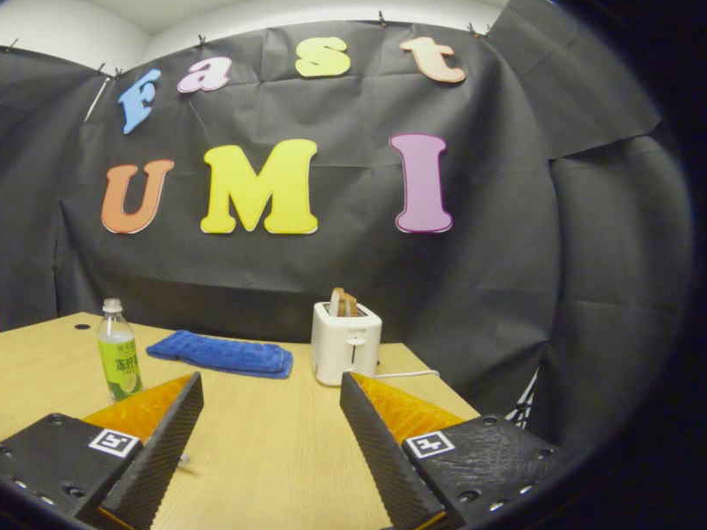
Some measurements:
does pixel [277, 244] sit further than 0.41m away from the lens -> yes
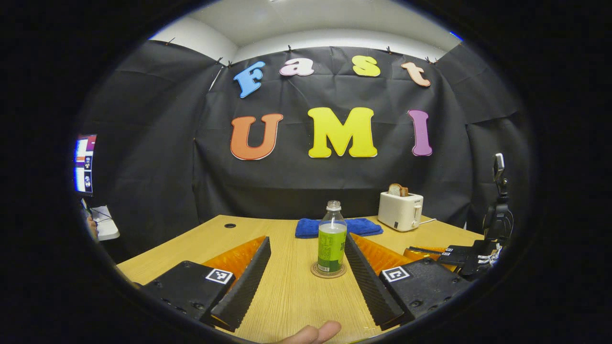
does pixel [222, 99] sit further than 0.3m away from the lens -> yes
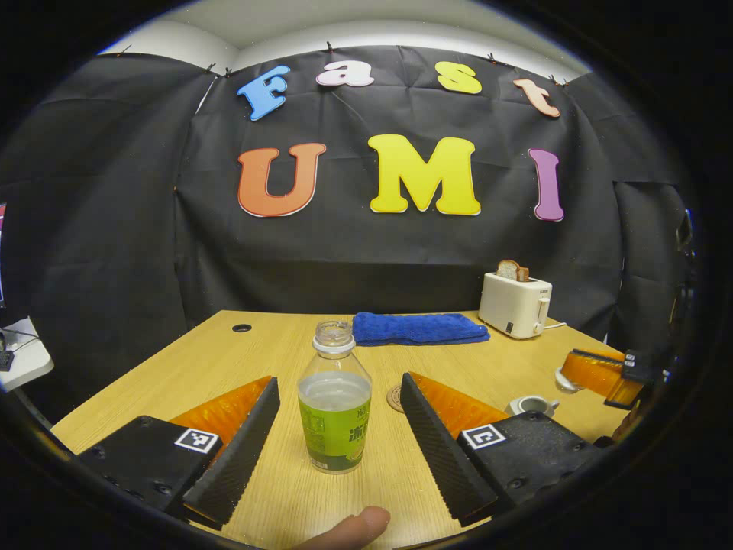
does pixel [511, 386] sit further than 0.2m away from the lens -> yes
